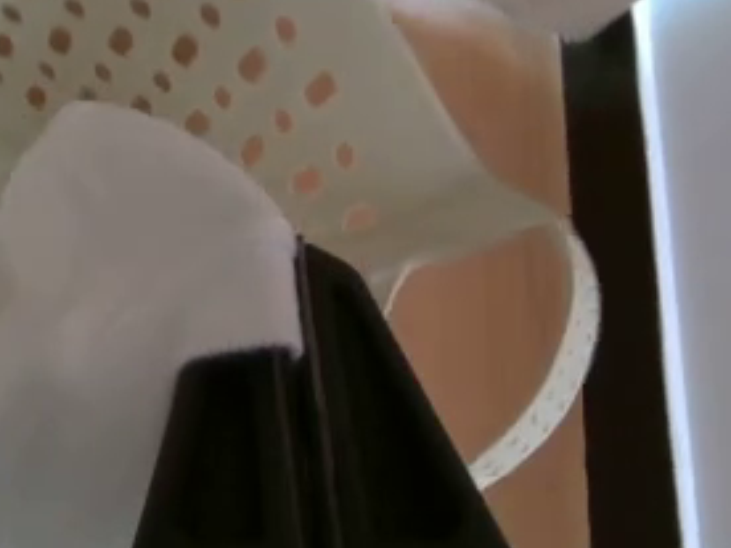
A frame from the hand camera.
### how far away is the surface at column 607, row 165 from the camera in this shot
Relative to the camera, the surface at column 607, row 165 sits at a depth of 35.7 inches.

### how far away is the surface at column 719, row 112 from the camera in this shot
Relative to the camera, the surface at column 719, row 112 sits at a depth of 31.9 inches.

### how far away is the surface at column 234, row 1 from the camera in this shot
Relative to the camera, the surface at column 234, row 1 sits at a depth of 17.1 inches.

